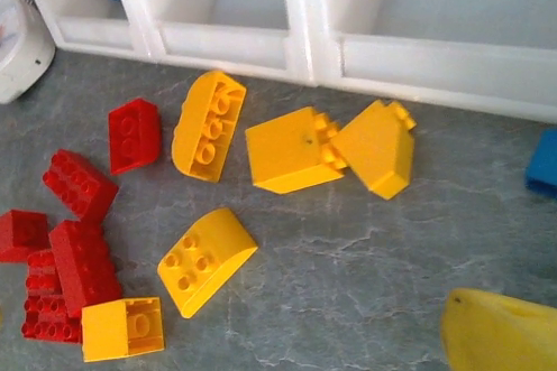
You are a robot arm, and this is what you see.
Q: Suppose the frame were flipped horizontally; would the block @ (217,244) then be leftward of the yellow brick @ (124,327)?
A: yes
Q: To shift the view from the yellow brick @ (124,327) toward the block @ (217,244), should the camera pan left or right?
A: right
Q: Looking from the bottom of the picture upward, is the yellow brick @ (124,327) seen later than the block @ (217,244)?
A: no
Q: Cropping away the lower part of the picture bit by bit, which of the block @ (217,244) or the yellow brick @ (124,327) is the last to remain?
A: the block
